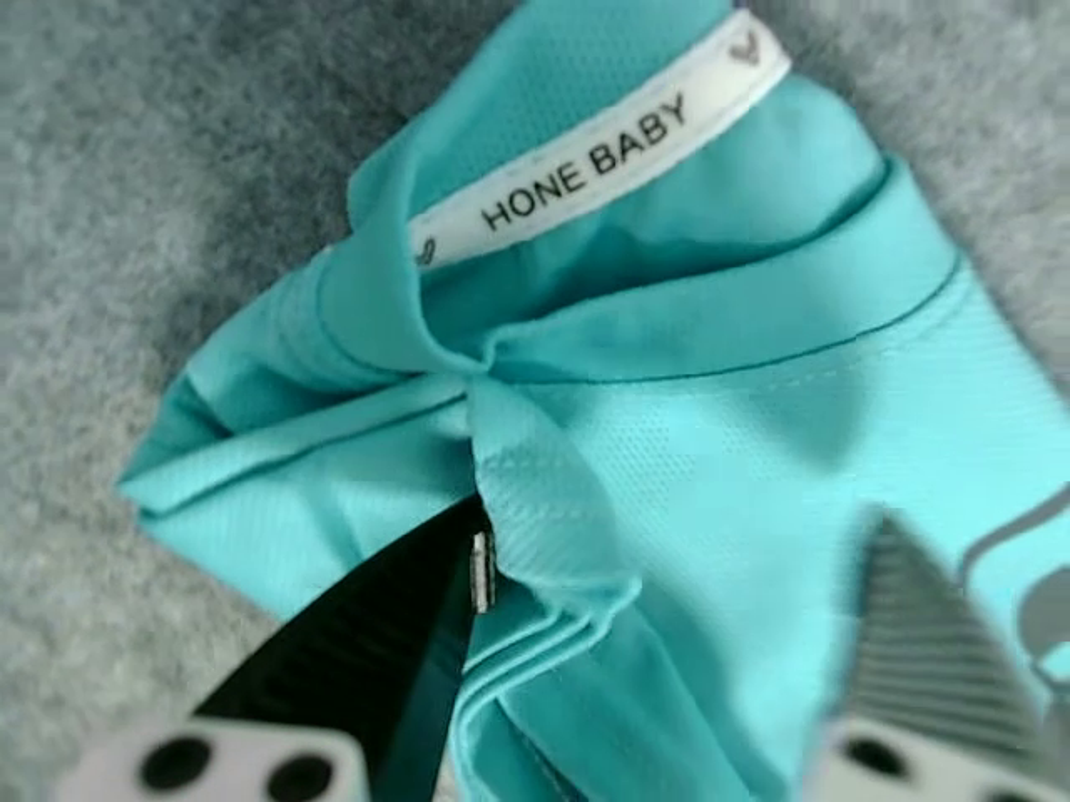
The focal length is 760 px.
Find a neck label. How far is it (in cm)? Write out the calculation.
Pixel: (585, 141)
Endpoints: (578, 125), (622, 194)
Apparent span = sqrt((622 - 578)**2 + (194 - 125)**2) = 82 px
Physical span ~ 1.2 cm
Depth = focal length * physical span / apparent span = 760 * 1.2 / 82 = 11.1 cm
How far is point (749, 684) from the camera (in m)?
0.140
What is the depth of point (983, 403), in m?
0.124
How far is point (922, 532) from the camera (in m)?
0.132
